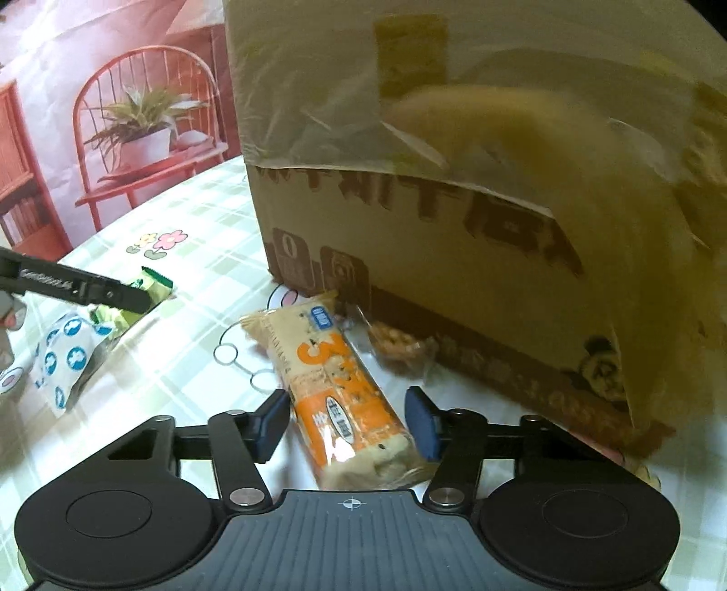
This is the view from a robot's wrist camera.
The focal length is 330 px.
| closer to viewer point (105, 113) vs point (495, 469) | point (495, 469) |
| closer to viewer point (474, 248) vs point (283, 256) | point (474, 248) |
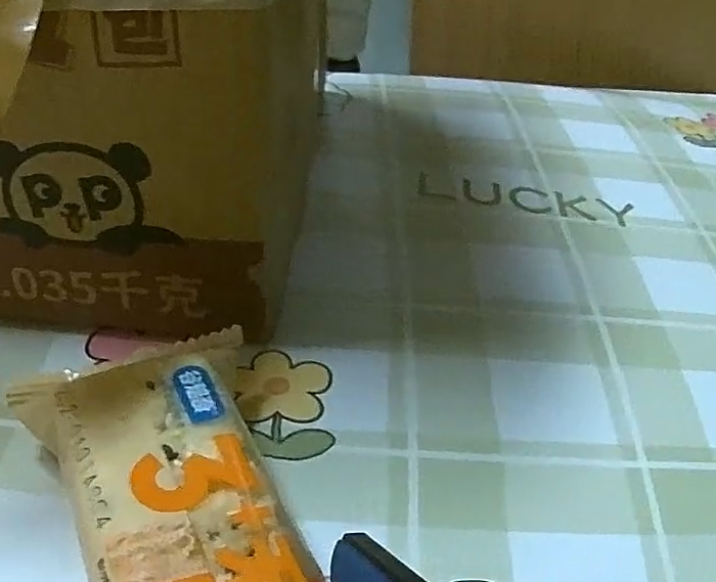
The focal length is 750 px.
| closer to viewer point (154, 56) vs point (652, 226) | point (154, 56) |
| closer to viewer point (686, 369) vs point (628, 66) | point (686, 369) |
